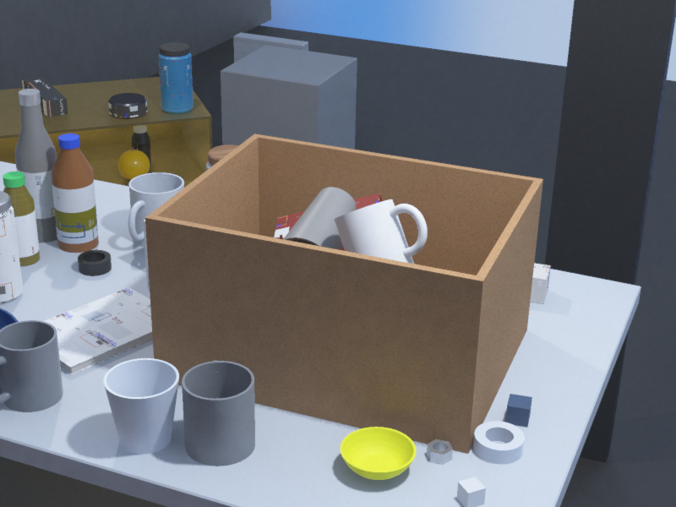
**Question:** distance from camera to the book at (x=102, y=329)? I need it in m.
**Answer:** It's about 1.50 metres away.

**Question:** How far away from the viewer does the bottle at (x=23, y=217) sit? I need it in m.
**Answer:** It's about 1.65 metres away.

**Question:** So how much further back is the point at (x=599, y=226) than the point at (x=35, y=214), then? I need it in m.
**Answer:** 0.89 metres behind.

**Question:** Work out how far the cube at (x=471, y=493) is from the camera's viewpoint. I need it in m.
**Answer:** 1.20 metres, roughly.

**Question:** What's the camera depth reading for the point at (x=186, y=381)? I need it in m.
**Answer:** Estimated at 1.27 metres.

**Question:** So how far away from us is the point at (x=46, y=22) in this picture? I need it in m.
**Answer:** It's 4.73 metres away.

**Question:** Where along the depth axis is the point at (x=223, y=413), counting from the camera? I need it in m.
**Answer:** About 1.23 metres from the camera.

